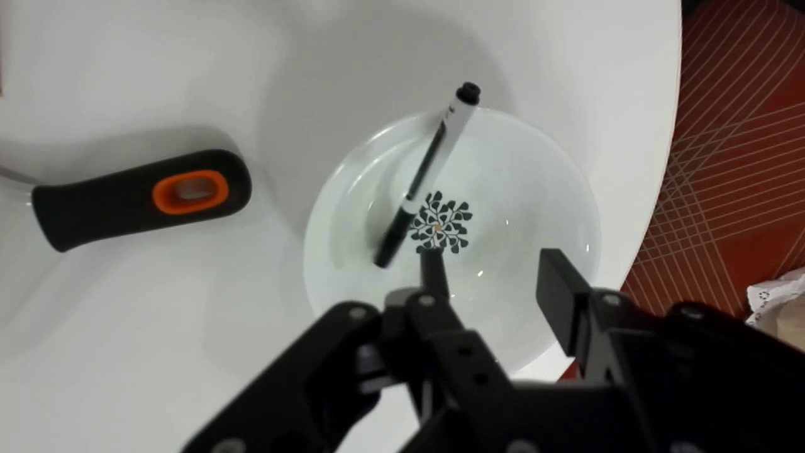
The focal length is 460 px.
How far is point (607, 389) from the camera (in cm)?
9.6
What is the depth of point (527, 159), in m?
0.233
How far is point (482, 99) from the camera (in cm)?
26.8
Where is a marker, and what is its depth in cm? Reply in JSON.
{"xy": [468, 93], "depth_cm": 19.9}
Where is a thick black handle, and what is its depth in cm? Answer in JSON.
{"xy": [121, 203], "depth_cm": 23.4}
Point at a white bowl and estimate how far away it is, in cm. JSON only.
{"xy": [510, 206], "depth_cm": 27.6}
